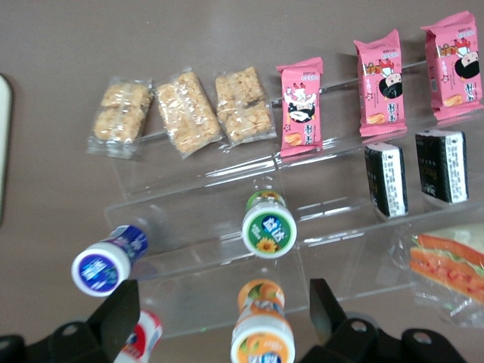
Aiming the tool tip at the orange canister at (261, 337) without moving forward requires 2.3 cm to the right and 8.8 cm down.
The arm's lateral step to align the jaws with the green gum at (267, 228) is 3.1 cm to the right.
Ignoring sideways offset, the orange canister at (261, 337) is ahead of the fingertips along the tool axis by 7.7 cm.
The approach depth from the fingertips to the green gum at (267, 228) is about 13.8 cm.
